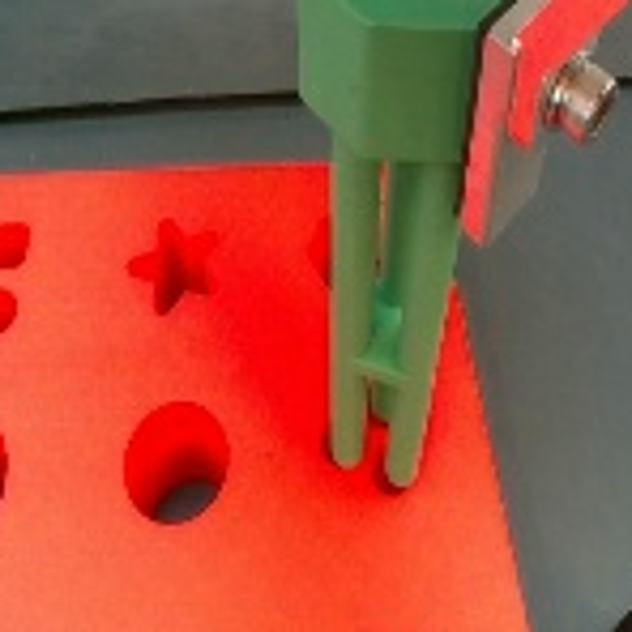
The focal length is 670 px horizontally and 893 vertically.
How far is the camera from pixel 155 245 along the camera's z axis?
0.280m

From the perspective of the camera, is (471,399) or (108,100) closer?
(471,399)

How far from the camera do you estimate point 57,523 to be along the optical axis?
0.745 feet

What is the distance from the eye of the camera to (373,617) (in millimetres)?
216

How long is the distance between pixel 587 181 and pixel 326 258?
0.568ft

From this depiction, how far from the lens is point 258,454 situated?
240 mm

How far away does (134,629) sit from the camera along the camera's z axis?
0.213 metres

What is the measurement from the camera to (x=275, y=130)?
0.382 metres

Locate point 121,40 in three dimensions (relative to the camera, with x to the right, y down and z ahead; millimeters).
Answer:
(-107, -115, 373)

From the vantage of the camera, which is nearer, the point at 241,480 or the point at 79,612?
the point at 79,612

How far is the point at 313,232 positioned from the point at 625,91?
0.254 metres

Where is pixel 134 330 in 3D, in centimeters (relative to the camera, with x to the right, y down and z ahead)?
(-6.8, 0.4, 26.0)

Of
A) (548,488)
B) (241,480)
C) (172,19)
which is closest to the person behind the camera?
(241,480)

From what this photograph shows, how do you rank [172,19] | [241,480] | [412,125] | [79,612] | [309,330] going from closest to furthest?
[412,125]
[79,612]
[241,480]
[309,330]
[172,19]

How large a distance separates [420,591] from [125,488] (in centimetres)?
10.2

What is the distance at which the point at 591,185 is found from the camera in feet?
1.232

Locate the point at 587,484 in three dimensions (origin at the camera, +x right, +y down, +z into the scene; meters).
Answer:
(0.121, 0.057, 0.293)

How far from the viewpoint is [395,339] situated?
0.622 feet

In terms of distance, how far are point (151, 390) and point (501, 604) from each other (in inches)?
5.27

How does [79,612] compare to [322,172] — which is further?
[322,172]

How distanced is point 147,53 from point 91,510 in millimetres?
217

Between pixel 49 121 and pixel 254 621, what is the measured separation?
257mm

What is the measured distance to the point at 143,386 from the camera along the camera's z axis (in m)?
0.251
